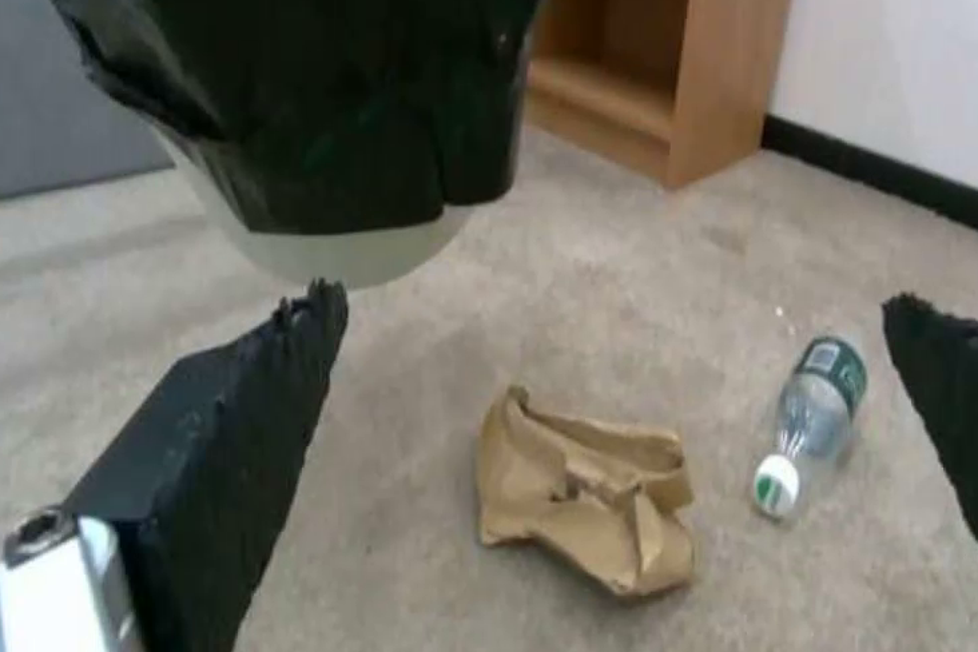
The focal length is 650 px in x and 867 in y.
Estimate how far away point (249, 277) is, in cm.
68.3
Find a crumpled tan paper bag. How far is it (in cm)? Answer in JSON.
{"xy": [581, 491], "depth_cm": 44.4}
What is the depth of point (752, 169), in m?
1.12
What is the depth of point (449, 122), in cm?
25.2
